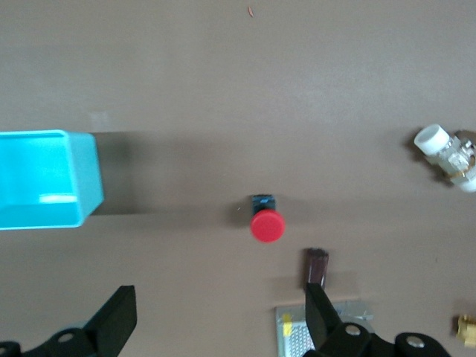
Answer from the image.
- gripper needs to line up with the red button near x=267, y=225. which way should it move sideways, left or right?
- right
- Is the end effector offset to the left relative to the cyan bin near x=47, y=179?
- no
